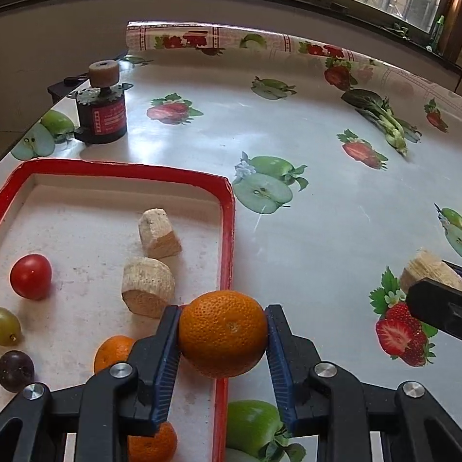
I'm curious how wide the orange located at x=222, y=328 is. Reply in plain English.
3.2 centimeters, roughly.
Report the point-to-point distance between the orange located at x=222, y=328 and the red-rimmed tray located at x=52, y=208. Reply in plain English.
About 21.8 centimeters.
